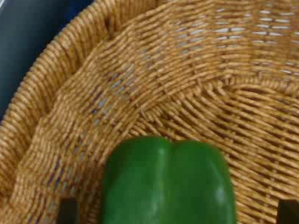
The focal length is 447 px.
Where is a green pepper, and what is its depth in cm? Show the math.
Location: (170, 209)
Opposite edges: (99, 210), (236, 210)
Size in the image = 236 - 99 = 137 px
Actual size ≈ 6.1 cm
Distance from the camera = focal length * actual size / size in the image = 447 * 6.1 / 137 = 19.9 cm
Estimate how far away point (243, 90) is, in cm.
27.9
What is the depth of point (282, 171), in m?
0.263
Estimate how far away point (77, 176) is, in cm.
25.5
